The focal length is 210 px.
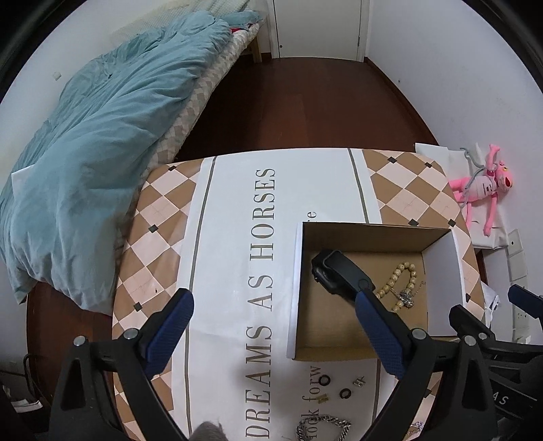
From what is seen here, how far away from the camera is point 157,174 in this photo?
13.03 inches

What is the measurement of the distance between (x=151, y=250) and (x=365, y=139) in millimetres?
1066

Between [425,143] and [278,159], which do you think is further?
[425,143]

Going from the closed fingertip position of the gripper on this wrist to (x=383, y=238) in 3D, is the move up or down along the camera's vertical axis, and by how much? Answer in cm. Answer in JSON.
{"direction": "up", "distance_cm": 2.6}

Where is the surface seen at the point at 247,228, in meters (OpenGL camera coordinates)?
(-0.032, 0.003, -0.266)

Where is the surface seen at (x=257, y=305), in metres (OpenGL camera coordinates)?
(-0.018, -0.084, -0.224)

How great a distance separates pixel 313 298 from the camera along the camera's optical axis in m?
0.220

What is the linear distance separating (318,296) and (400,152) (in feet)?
0.949

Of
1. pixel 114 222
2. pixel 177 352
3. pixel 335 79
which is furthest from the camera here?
pixel 335 79

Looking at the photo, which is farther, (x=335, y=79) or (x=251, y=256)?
(x=335, y=79)

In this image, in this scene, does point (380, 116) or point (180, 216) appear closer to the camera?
point (180, 216)

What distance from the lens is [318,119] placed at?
102.0 centimetres

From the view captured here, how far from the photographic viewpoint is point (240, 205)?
282 mm

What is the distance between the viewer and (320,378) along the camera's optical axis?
0.181 metres

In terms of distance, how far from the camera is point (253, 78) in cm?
133.3

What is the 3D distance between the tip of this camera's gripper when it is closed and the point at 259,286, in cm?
10.8

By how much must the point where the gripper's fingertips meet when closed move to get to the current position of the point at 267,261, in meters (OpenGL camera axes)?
(-0.006, -0.001, -0.115)

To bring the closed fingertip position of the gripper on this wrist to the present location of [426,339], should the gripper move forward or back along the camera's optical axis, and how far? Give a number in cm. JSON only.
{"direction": "back", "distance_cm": 7.3}

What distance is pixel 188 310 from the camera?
0.098 metres

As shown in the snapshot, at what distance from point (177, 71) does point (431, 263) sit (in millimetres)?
649

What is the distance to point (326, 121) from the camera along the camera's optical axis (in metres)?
1.004

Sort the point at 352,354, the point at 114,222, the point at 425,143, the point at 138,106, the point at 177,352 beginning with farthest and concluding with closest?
the point at 425,143
the point at 138,106
the point at 114,222
the point at 177,352
the point at 352,354

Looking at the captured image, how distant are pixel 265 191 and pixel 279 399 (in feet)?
0.874

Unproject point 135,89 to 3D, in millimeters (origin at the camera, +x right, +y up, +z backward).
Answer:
(-309, 319, -309)

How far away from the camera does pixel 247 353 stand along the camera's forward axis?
20.1 cm

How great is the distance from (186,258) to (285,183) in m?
0.172

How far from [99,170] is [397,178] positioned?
18.12 inches
